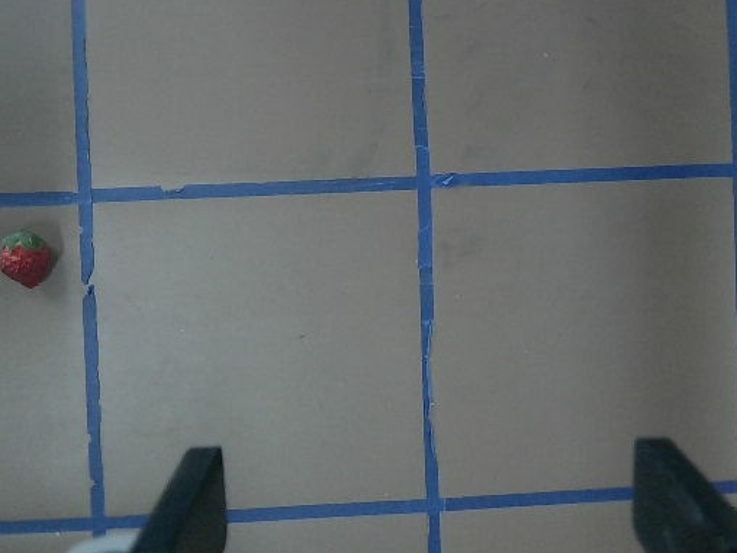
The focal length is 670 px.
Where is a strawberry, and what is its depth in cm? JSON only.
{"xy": [25, 250], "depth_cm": 45.6}
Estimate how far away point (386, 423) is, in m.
0.49
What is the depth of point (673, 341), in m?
0.50
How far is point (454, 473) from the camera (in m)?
0.50
